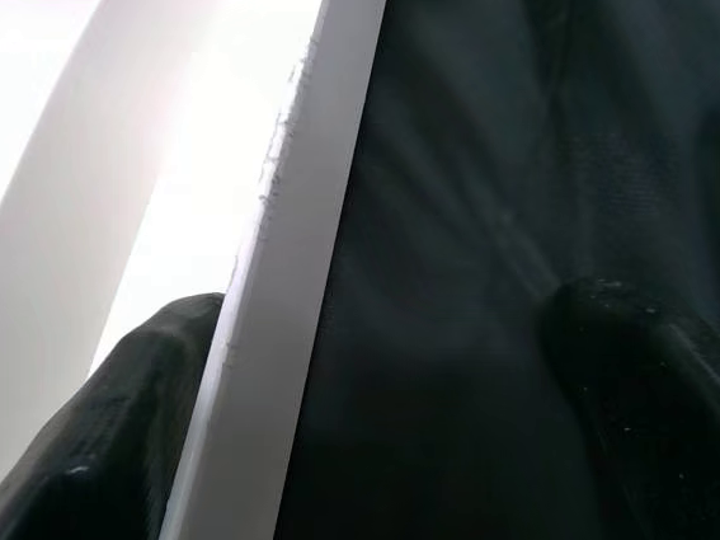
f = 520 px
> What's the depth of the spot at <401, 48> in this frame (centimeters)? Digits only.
12.8
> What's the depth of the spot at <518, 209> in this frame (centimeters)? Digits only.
11.1
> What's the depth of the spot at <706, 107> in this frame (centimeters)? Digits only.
11.1
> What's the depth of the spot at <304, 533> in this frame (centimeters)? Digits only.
9.0
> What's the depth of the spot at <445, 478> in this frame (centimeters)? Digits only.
9.2
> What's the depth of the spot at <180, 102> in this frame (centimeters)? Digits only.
15.5
